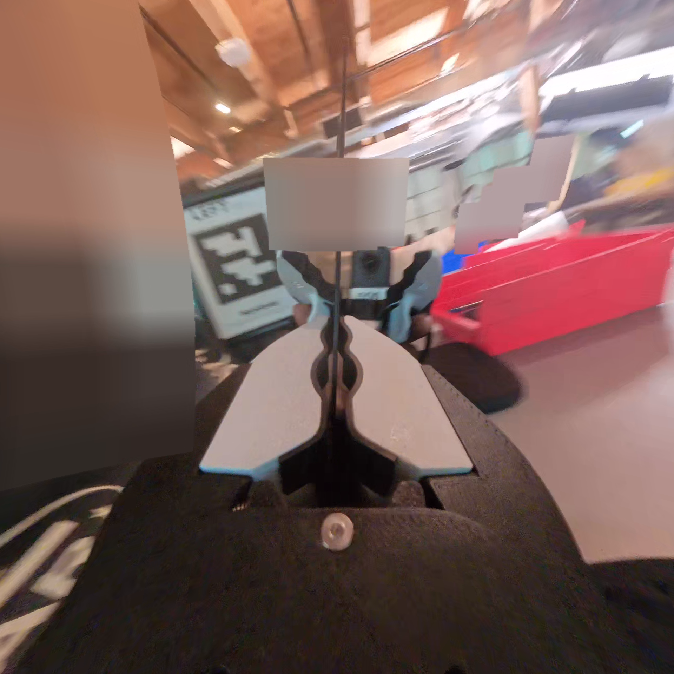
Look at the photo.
Order the black-and-white marker board at (x=237, y=262) and the plate at (x=337, y=288) by distance to the camera: which is closest?
A: the black-and-white marker board
B: the plate
B
I'm trying to figure out how much farther back the point at (x=672, y=295) is than the grey table at (x=583, y=419). Any idea?
A: 29.4 centimeters
B: 16.7 centimeters
C: 91.7 centimeters
D: 52.0 centimeters
B
How far from the grey table at (x=583, y=419) is the black-and-white marker board at (x=237, y=262)?
A: 34.1 centimeters
B: 19.9 centimeters
C: 58.5 centimeters
C
